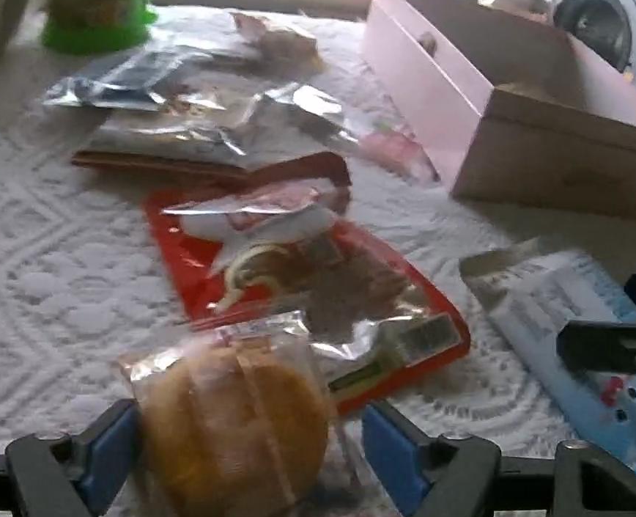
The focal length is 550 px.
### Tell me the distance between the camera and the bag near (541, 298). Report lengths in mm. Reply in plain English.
Roughly 243 mm from the viewpoint.

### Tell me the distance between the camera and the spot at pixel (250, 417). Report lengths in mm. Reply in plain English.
Roughly 131 mm from the viewpoint.

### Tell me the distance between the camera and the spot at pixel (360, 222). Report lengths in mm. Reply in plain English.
Roughly 264 mm from the viewpoint.

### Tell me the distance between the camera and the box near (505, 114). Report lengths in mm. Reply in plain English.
Roughly 272 mm from the viewpoint.

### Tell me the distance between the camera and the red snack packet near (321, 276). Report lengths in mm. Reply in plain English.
Roughly 210 mm from the viewpoint.

